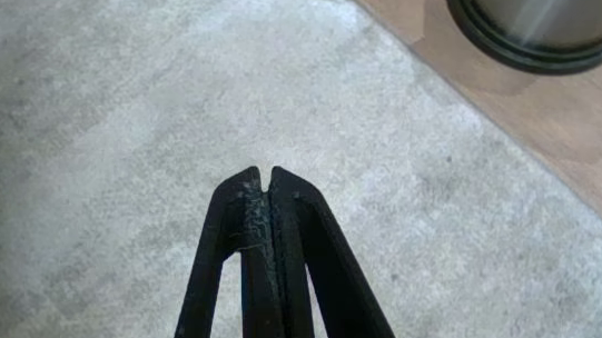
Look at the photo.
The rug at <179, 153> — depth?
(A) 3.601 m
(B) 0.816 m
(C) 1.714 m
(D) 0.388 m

B

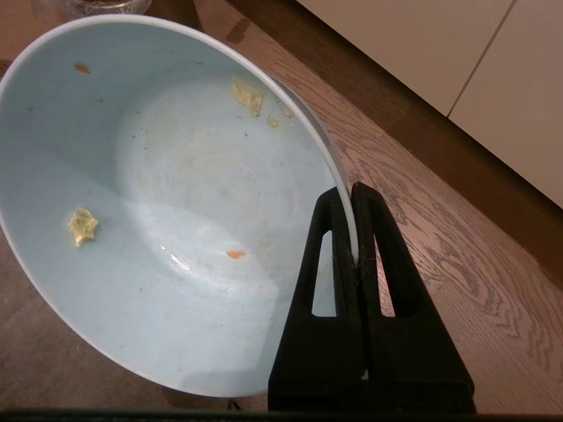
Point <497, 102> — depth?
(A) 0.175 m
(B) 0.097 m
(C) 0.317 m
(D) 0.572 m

D

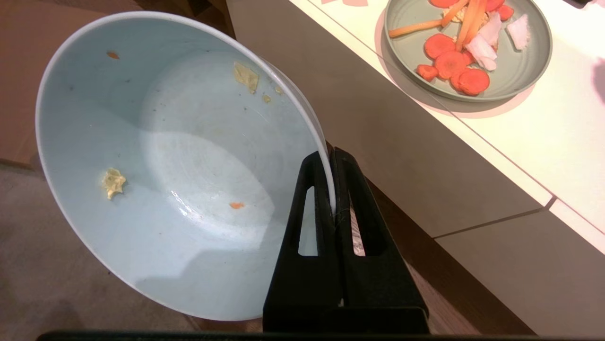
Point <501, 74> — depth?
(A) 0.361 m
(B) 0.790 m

A

